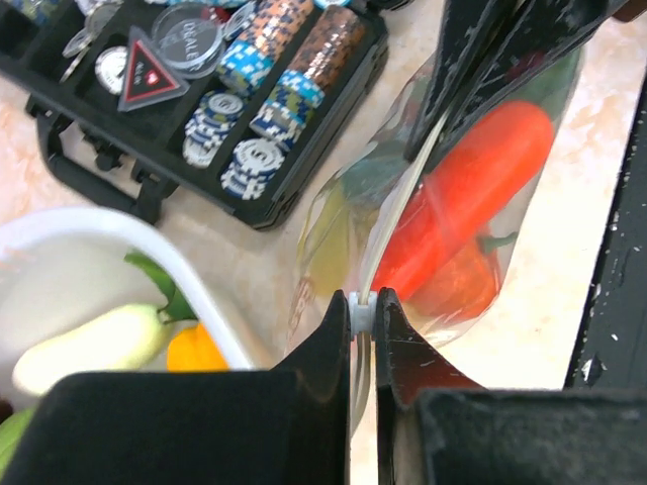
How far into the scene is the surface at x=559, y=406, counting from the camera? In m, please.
0.031 metres
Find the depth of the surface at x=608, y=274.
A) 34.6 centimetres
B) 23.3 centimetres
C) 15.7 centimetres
A)
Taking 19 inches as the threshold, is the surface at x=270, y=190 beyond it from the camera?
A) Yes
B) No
B)
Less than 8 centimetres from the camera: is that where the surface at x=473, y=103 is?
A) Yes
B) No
B)
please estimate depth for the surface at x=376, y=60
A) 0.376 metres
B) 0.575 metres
A)
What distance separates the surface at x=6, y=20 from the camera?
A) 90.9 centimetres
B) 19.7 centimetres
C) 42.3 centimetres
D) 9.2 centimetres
C)
